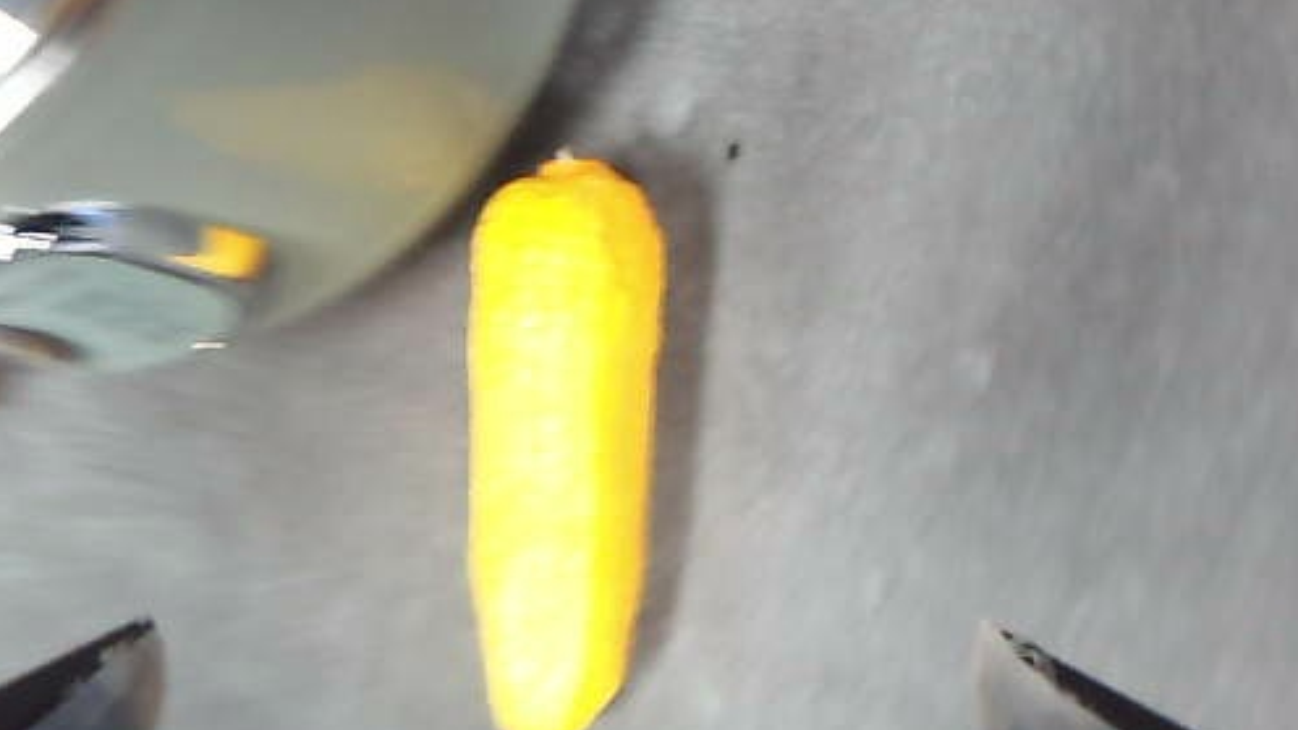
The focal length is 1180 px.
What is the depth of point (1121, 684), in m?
0.25
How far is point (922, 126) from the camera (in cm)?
26.9
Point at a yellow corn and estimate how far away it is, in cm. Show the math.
Location: (569, 255)
Edges: (472, 454), (650, 461)
Size in pixels = √((650 - 472)² + (461 - 454)²) = 178 px
Physical size ≈ 4.2 cm
Distance = focal length × physical size / size in pixels = 1180 × 4.2 / 178 = 27.8 cm
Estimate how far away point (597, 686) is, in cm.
27.1
